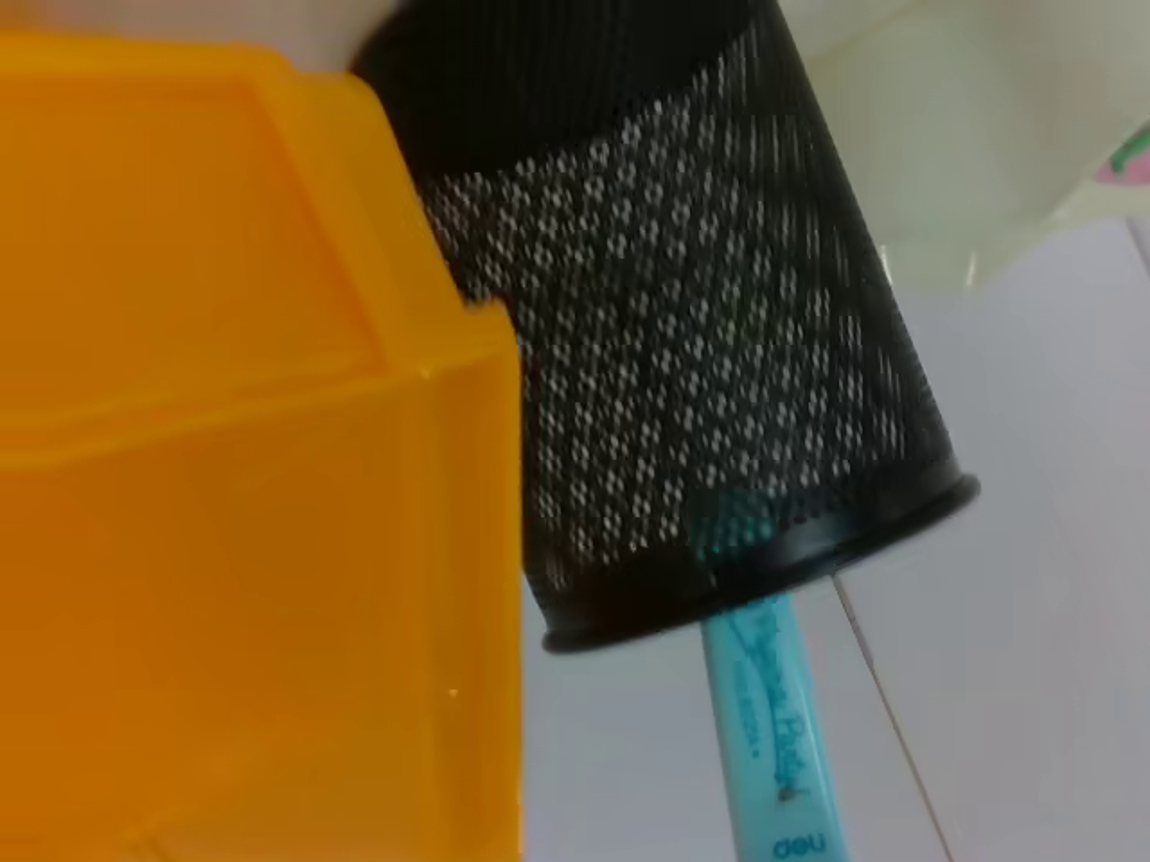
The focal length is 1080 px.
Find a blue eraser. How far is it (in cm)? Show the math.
Location: (768, 703)
Edge pixels: (722, 747), (818, 727)
Size in the image = sqrt((818 - 722)**2 + (747 - 727)**2) = 98 px
Real size ~ 1.5 cm
Depth = focal length * real size / size in the image = 1080 * 1.5 / 98 = 16.5 cm
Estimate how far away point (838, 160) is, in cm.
18.7
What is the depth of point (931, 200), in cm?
23.7
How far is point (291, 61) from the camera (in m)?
0.17
